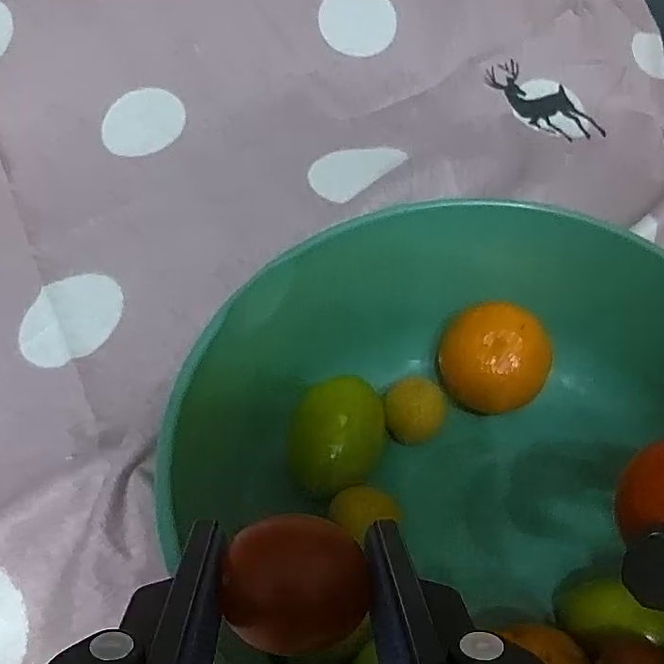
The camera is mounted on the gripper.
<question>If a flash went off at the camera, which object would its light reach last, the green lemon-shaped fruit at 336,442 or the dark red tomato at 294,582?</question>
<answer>the green lemon-shaped fruit</answer>
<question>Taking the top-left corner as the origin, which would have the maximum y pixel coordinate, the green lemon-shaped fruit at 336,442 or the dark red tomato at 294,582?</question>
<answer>the dark red tomato</answer>
